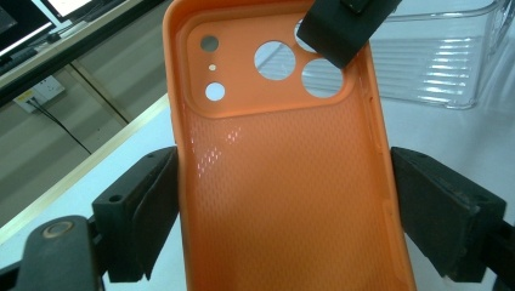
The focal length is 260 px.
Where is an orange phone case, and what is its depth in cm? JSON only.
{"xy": [290, 221], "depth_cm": 8.9}
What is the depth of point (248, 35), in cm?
9.8
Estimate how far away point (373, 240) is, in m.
0.087
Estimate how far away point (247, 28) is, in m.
0.098
